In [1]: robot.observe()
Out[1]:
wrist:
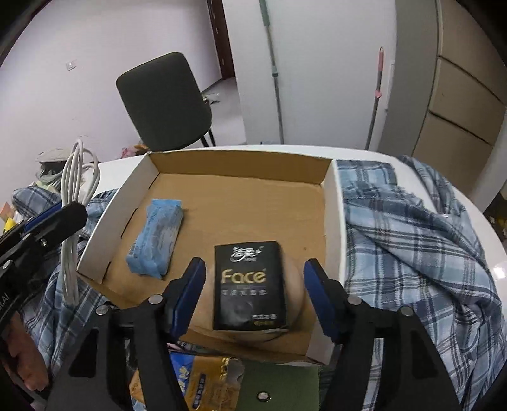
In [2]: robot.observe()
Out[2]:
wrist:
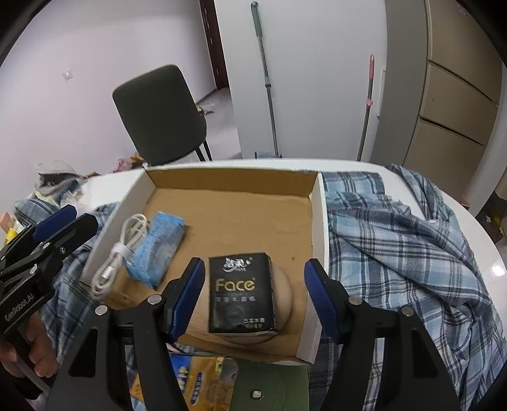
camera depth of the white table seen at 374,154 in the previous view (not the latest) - 25.7cm
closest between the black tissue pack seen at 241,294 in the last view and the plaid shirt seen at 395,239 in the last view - the black tissue pack
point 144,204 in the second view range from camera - 25.4cm
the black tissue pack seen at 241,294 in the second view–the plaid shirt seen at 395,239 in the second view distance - 15.9cm
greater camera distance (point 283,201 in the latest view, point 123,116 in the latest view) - point 123,116 in the latest view
